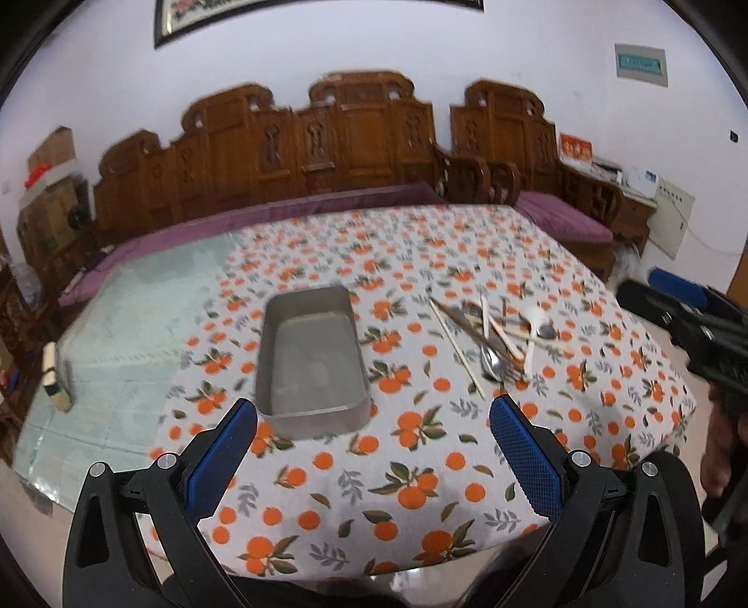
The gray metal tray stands 5 centimeters high.
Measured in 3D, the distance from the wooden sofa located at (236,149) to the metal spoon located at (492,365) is 148 centimeters.
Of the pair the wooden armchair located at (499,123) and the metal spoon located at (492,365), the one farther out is the wooden armchair.
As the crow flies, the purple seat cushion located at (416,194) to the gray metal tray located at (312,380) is 114 centimeters.
